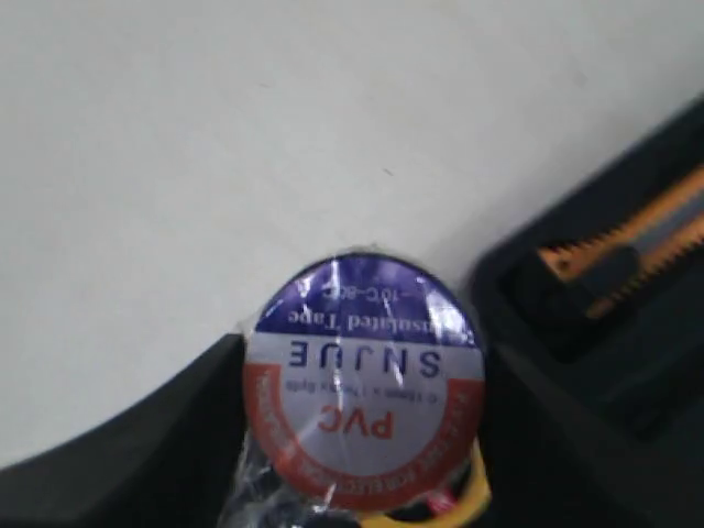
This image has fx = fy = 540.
Q1. What's the z-distance of point (100, 75) from the camera, in cm? Format: JSON
A1. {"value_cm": 24.8}

Q2. how far away is point (486, 103) from the camera in this shot
Measure in cm. Format: JSON
A2. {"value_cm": 23.2}

Q3. Which has the larger distance to the camera, point (405, 386) or point (395, 72)? Format: JSON
A3. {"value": "point (395, 72)"}

Q4. From where this photo was taken, how far away is point (580, 272), in cm? Format: JSON
A4. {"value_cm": 20.9}

Q5. Estimate the camera's range to point (450, 383). Measure in cm. Format: JSON
A5. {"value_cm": 9.9}

Q6. In this picture, how far from the camera is point (353, 80), in cm? Format: JSON
A6. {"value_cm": 23.6}

Q7. Next, the distance between point (100, 75) and point (450, 383). Measure in cm. Format: JSON
A7. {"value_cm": 22.3}

